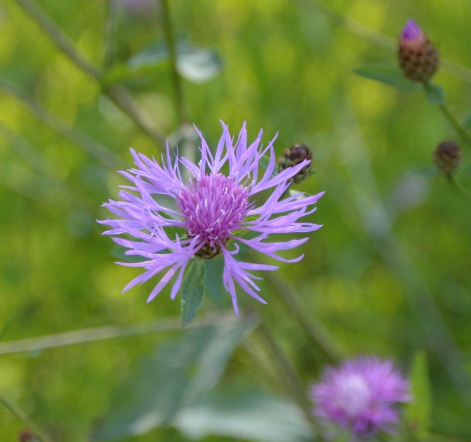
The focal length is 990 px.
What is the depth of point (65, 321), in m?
0.310
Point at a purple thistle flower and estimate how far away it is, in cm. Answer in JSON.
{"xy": [208, 212], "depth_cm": 20.0}
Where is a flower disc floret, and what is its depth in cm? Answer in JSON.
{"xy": [213, 207], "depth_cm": 20.0}
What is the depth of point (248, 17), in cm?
34.0
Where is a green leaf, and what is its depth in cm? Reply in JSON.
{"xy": [172, 380], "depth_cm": 27.2}
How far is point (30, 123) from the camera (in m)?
0.344
